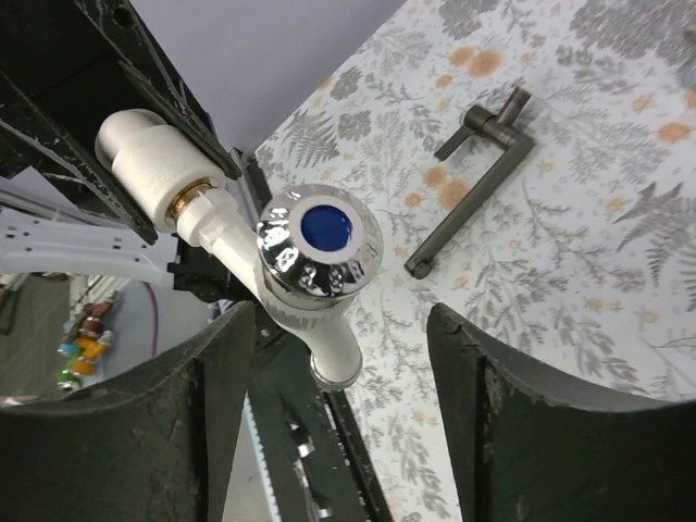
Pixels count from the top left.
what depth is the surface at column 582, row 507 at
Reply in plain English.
The surface at column 582, row 507 lies at roughly 6.0 cm from the camera.
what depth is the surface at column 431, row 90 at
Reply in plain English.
The surface at column 431, row 90 lies at roughly 57.1 cm from the camera.
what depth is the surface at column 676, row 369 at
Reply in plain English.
The surface at column 676, row 369 lies at roughly 33.2 cm from the camera.
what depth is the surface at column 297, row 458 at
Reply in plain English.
The surface at column 297, row 458 lies at roughly 50.7 cm from the camera.
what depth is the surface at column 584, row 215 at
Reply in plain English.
The surface at column 584, row 215 lies at roughly 40.8 cm from the camera.
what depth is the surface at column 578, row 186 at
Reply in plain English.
The surface at column 578, row 186 lies at roughly 42.0 cm from the camera.
